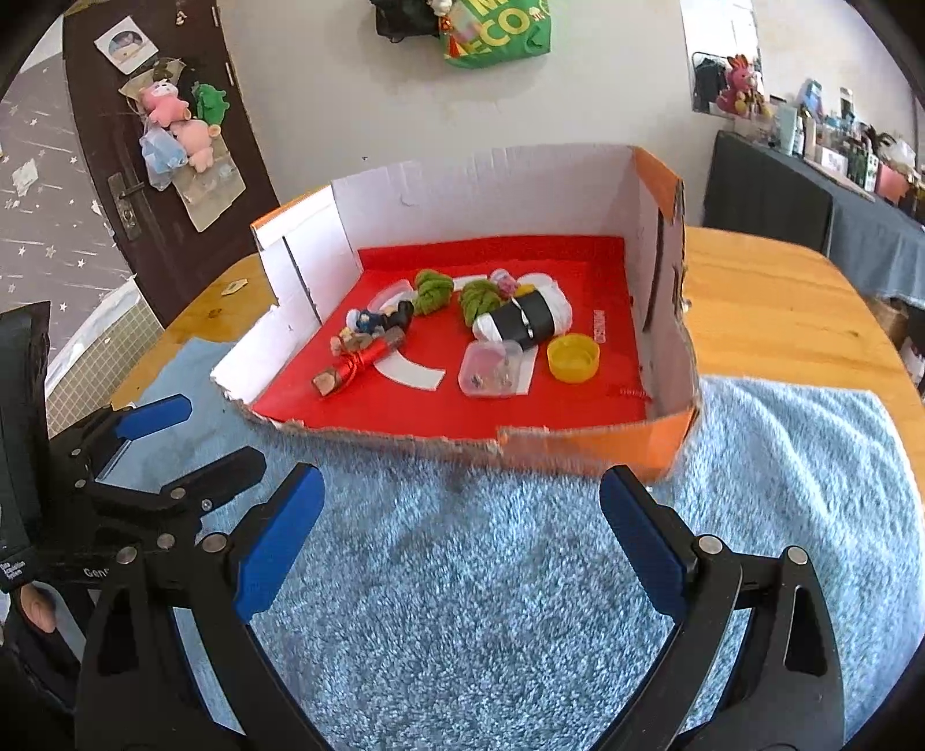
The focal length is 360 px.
The breadth of the yellow cap at (573,356) is about 30 mm.
As for the box at (592,217) and the yellow cap at (573,356), the farther away is the box.
The estimated distance from the box at (592,217) to the yellow cap at (573,356) is 136 mm.
